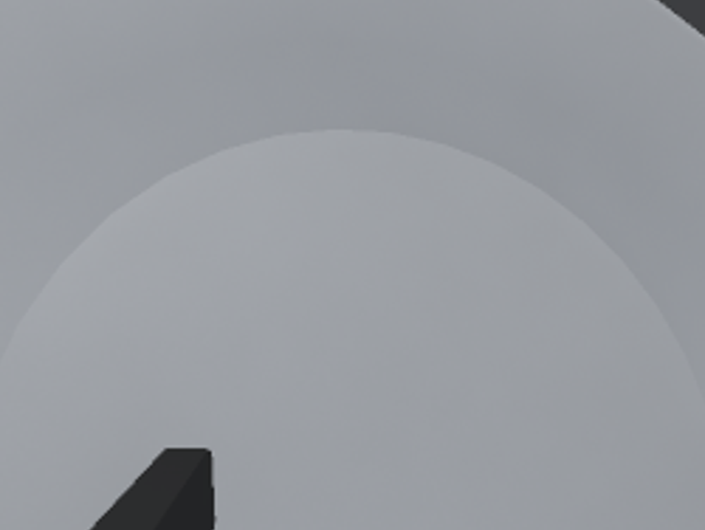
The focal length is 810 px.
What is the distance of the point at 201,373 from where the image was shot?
0.145 meters

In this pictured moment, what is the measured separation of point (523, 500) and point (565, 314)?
4.0 cm

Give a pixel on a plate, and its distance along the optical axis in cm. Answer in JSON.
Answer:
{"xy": [325, 286], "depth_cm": 15.7}

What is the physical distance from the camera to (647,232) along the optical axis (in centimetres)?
18.0

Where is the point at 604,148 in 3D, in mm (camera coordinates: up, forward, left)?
(27, 183, -59)

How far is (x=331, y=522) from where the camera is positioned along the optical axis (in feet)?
0.465

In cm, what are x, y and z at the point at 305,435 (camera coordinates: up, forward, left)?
(-3.0, 14.6, 0.8)

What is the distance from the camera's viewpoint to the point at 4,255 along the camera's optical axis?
14.1 cm

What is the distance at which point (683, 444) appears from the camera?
0.166 meters

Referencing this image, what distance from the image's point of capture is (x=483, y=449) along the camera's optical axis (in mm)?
154

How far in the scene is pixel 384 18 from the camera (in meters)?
0.175

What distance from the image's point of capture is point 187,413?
0.466 feet
